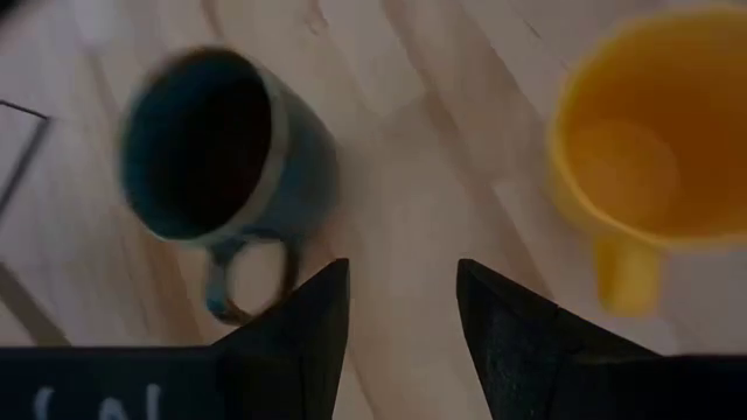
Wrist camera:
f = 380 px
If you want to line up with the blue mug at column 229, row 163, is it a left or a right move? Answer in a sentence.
To center on the blue mug at column 229, row 163, the arm must translate left.
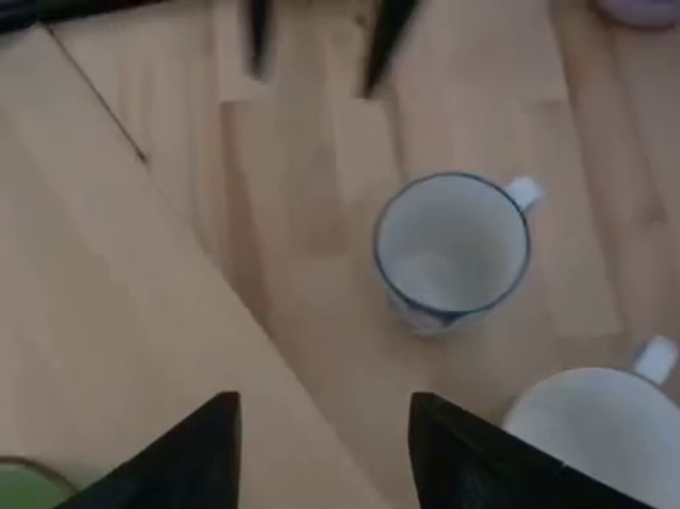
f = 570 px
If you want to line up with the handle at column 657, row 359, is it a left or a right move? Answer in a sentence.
To center on the handle at column 657, row 359, the arm must translate right.
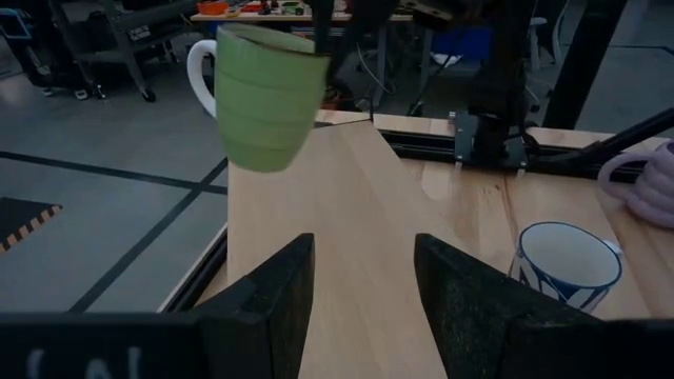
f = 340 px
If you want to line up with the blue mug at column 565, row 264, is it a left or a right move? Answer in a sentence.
To center on the blue mug at column 565, row 264, the arm must translate right.
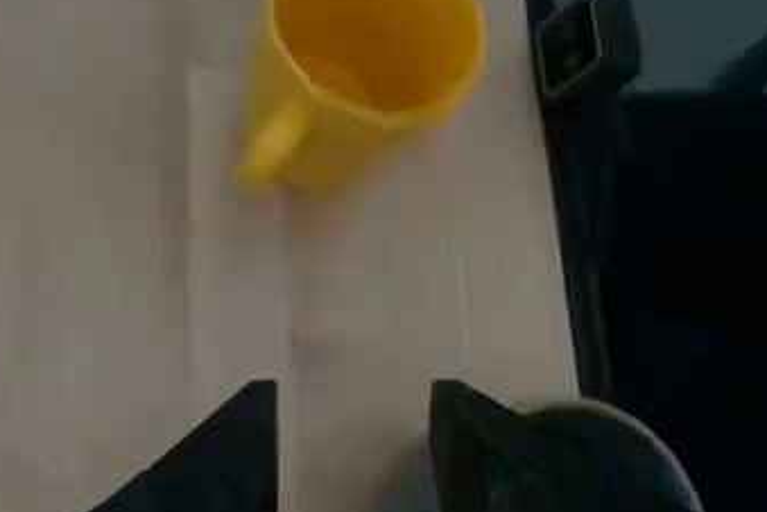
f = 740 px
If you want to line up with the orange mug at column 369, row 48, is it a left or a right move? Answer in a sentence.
To center on the orange mug at column 369, row 48, the arm must translate right.
